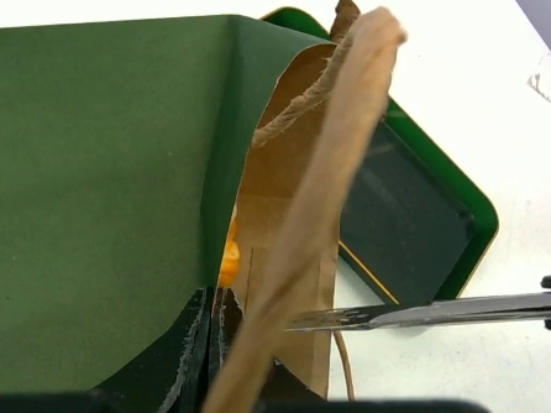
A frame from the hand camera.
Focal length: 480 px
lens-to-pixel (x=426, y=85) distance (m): 0.580
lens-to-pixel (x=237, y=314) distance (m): 0.118
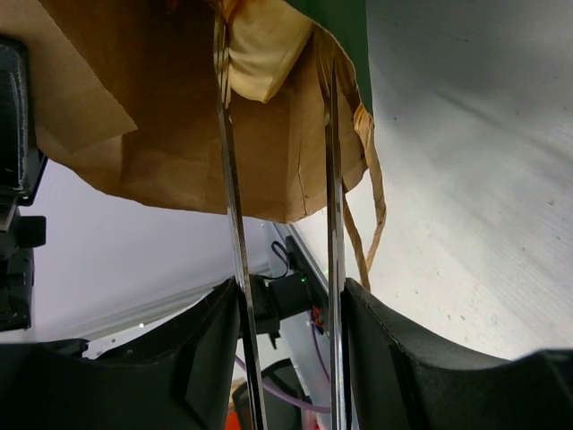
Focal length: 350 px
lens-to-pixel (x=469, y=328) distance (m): 0.235
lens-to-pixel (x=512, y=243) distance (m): 0.181
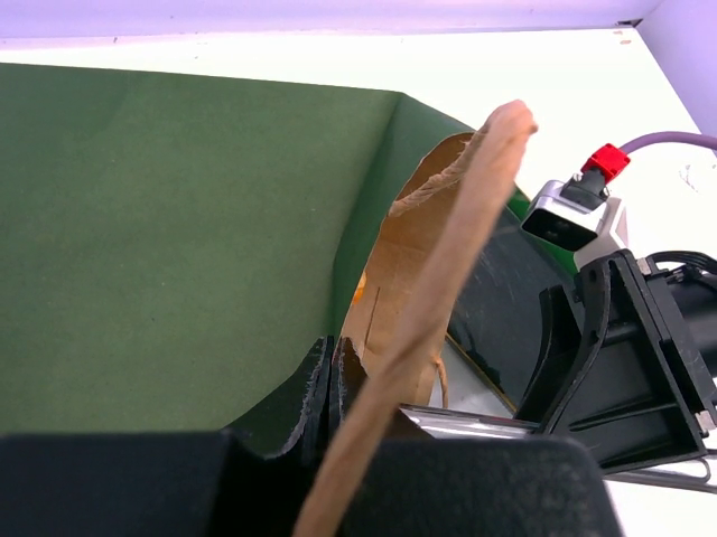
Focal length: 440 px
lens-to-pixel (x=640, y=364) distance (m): 0.218
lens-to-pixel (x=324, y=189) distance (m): 0.196
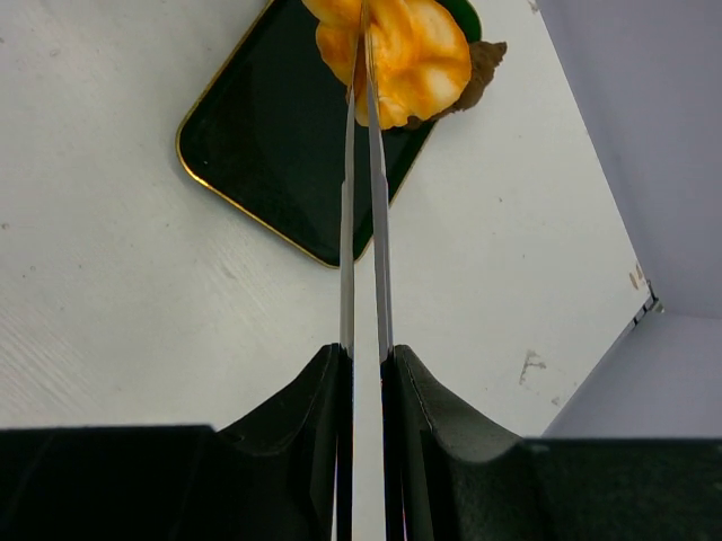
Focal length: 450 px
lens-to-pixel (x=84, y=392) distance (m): 0.320
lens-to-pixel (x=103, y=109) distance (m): 0.319
